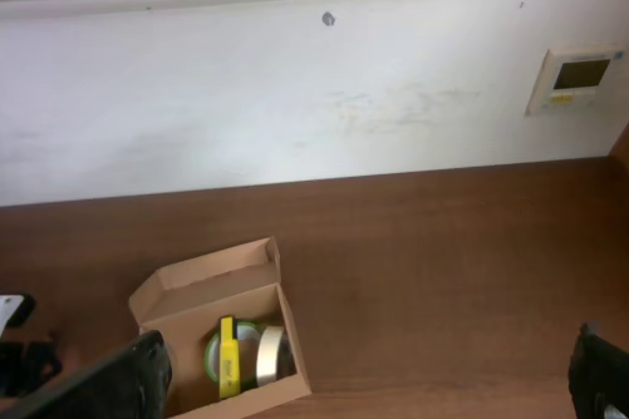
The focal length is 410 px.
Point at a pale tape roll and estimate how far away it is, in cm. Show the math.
Position in the image: (275, 356)
Edge pixels: (275, 326), (275, 380)
Size in the image = 380 - 326 = 54 px
Real size ≈ 6.8 cm
Depth = focal length * real size / size in the image = 410 * 6.8 / 54 = 51.6 cm
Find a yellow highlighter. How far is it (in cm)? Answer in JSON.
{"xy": [230, 346], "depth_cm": 55.5}
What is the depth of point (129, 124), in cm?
68.3
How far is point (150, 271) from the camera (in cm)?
70.9
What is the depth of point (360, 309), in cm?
65.9
